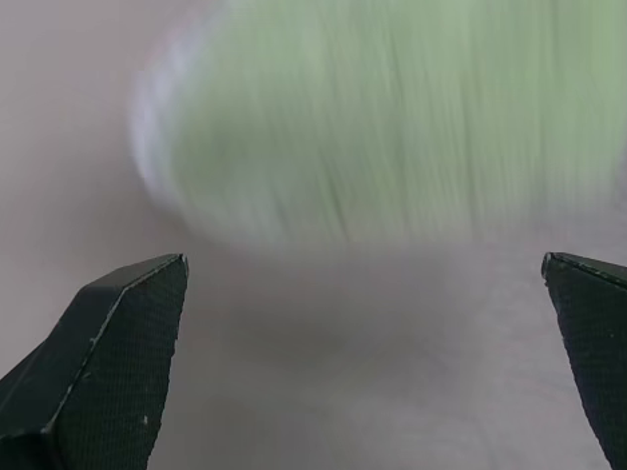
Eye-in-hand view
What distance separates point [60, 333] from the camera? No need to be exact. 7 cm
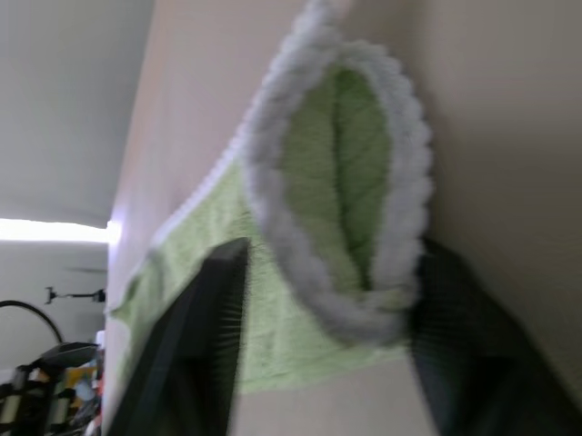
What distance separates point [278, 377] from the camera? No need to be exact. 13 cm
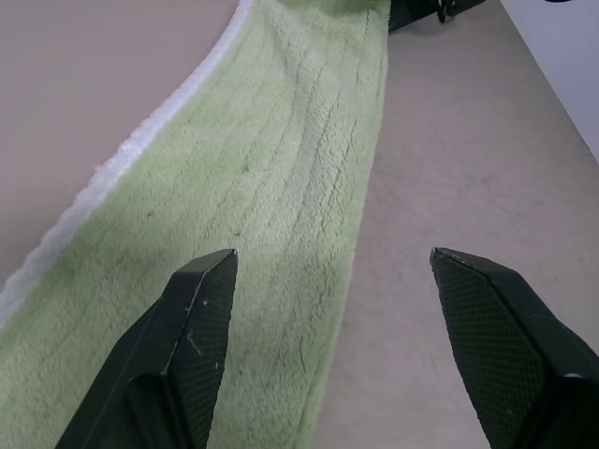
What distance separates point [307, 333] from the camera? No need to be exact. 14 cm
